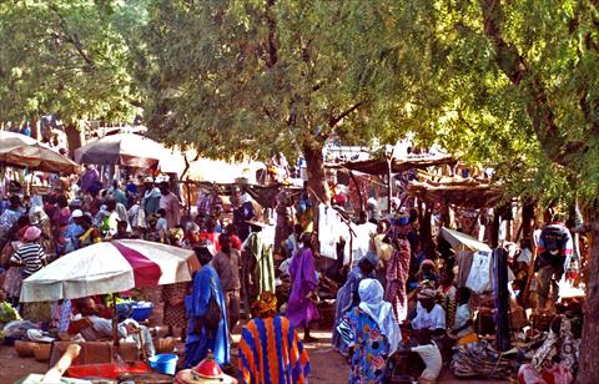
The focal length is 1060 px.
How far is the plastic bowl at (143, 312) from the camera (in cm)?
1527.7
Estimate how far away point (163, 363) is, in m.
11.680
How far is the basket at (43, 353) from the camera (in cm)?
1340.6
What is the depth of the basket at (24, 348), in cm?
1365.6
